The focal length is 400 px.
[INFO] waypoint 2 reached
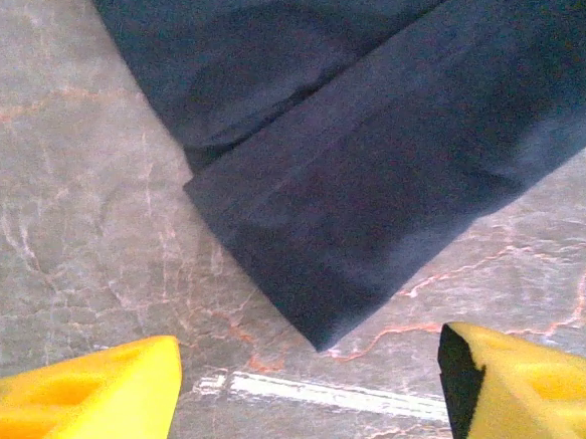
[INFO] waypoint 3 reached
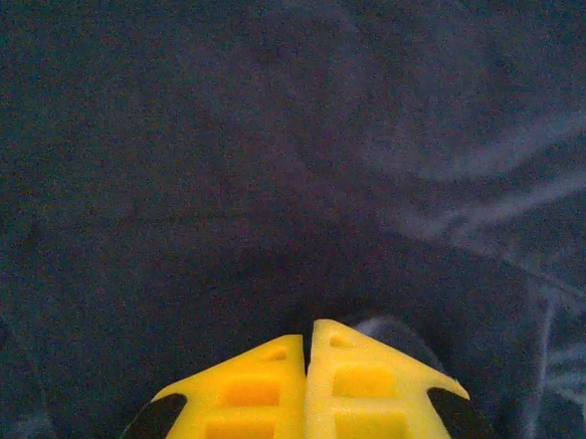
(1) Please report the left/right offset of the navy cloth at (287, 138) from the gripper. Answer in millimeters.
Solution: Something like 7 mm to the left.
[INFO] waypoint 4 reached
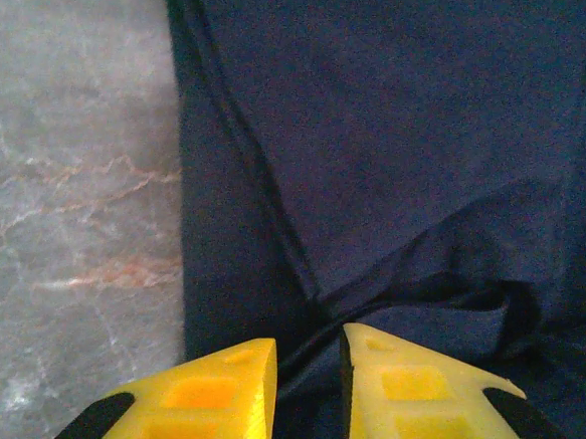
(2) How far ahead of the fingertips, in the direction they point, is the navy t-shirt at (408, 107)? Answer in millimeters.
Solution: Approximately 44 mm.
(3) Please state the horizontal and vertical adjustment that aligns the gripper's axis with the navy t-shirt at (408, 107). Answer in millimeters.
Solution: Correction is 28 mm to the right and 46 mm up.
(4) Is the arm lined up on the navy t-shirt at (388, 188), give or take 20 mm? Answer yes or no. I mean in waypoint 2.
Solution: no
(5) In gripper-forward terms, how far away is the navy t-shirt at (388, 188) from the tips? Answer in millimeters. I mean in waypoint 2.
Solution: 79 mm or so.
